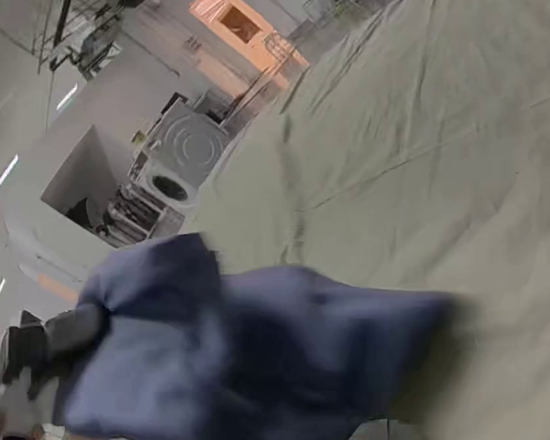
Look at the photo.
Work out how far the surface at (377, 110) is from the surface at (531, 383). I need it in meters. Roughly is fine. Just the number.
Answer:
0.41
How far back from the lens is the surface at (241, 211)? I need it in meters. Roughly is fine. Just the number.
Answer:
0.72
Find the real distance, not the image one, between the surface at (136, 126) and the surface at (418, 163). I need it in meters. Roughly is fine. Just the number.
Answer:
7.61
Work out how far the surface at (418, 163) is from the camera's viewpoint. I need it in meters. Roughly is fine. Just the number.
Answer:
0.33
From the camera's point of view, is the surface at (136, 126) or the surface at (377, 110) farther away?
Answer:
surface at (136, 126)
